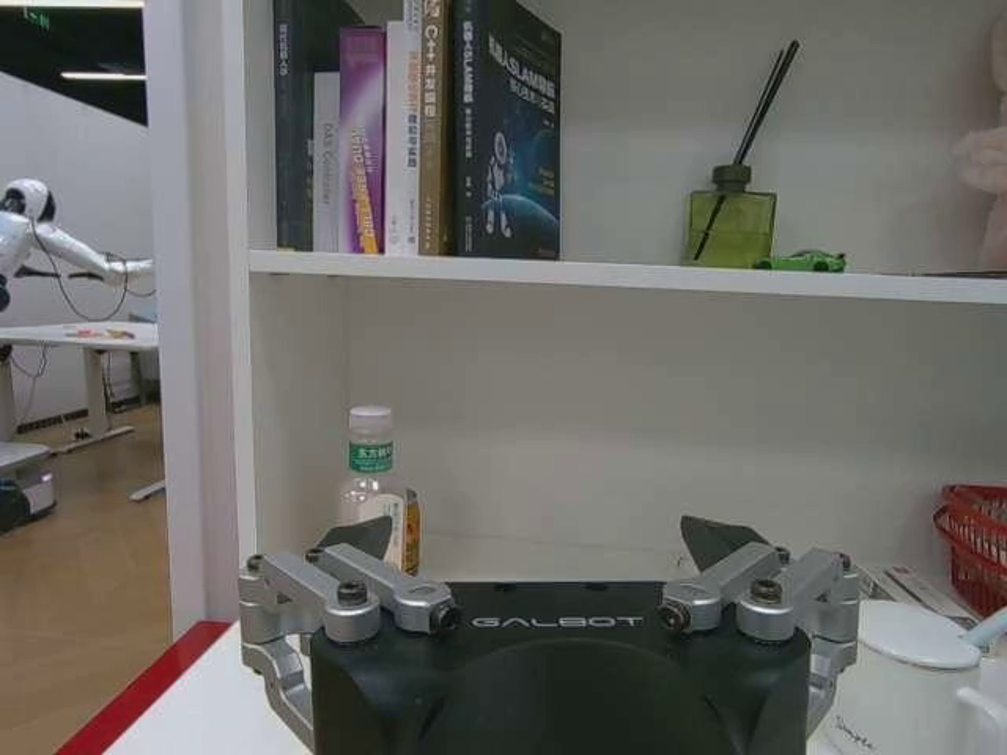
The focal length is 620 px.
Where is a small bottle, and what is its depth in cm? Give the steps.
Location: (732, 219)
Opposite edges: (690, 214), (773, 218)
Size in the image = √((773 − 690)² + (218 − 214)²) = 83 px
Actual size ≈ 8.8 cm
Depth = focal length × actual size ÷ size in the image = 620 × 8.8 ÷ 83 = 65.7 cm
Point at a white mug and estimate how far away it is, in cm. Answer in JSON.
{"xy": [907, 699], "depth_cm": 40.6}
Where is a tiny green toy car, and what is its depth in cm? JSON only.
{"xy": [809, 258], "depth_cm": 56.6}
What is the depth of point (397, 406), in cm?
78.4
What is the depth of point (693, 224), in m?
0.673
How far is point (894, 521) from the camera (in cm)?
73.9
